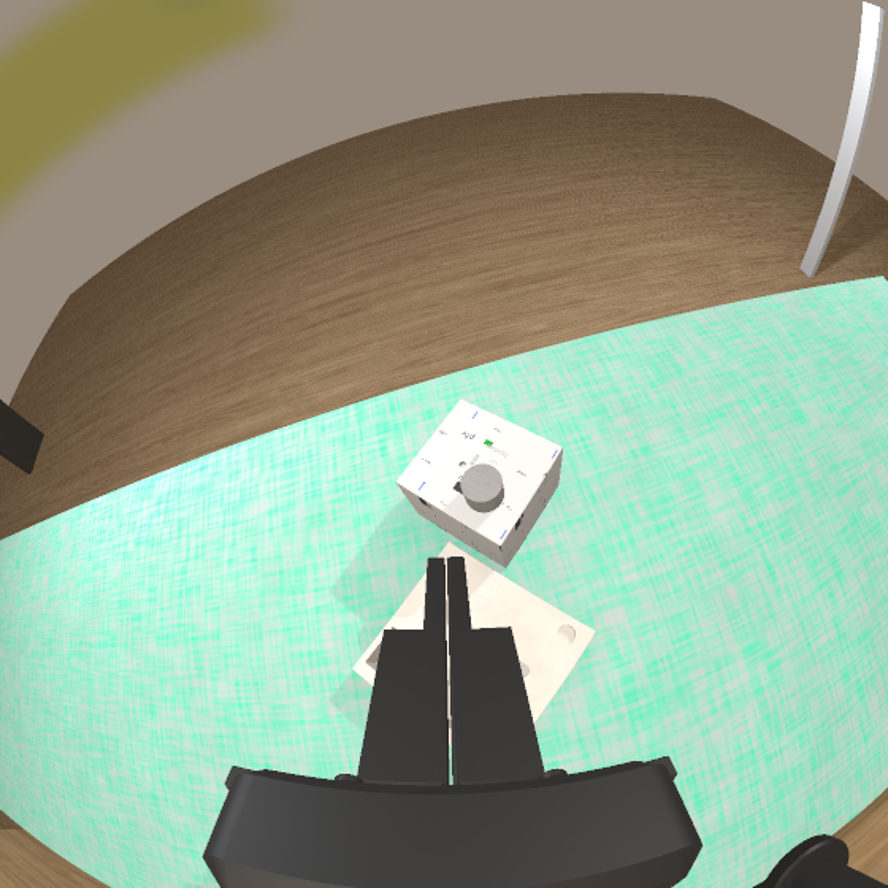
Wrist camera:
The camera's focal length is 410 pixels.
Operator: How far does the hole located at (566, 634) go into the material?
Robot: 0.5 cm
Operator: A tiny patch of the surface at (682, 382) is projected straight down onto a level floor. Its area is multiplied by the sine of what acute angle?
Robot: 90°
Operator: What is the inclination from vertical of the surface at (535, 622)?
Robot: 90°
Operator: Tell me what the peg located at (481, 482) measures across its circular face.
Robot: 2.8 cm
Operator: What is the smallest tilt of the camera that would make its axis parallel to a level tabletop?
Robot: 57°
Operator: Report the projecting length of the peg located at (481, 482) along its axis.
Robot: 1.9 cm
